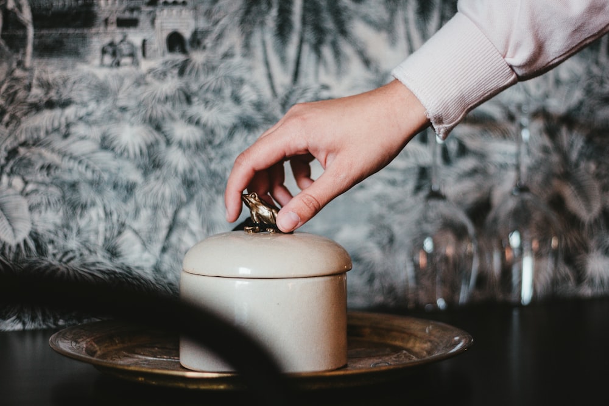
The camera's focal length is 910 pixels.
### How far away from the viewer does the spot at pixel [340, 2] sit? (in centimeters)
Around 99.4 cm.

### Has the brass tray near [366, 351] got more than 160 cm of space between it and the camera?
No

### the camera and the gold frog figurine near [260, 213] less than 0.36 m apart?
No

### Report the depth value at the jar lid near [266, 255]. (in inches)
25.1 in, roughly.

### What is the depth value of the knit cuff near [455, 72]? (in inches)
Roughly 28.5 in from the viewpoint.

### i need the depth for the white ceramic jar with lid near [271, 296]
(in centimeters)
Approximately 63.5 cm.

